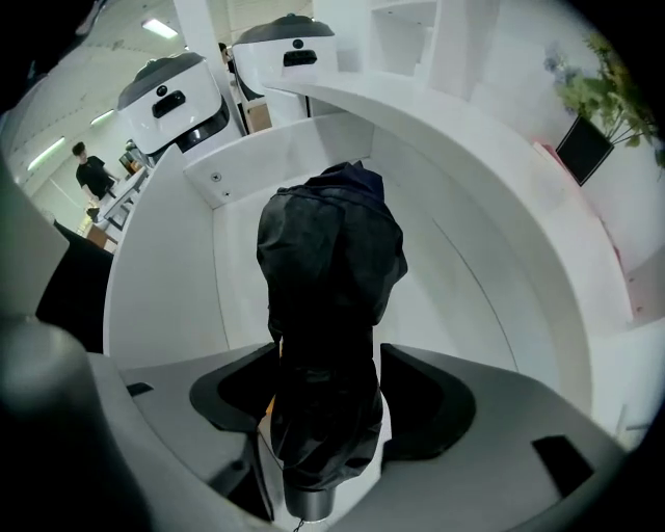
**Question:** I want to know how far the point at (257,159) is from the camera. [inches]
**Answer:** about 7.5 in

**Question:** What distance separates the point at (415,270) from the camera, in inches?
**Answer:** about 6.9 in

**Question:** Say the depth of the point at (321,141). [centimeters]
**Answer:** about 19.9 cm

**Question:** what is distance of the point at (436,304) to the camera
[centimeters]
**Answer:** about 16.1 cm

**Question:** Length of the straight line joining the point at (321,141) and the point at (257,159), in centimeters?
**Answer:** about 9.9 cm

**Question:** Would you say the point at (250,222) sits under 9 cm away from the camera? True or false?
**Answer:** false

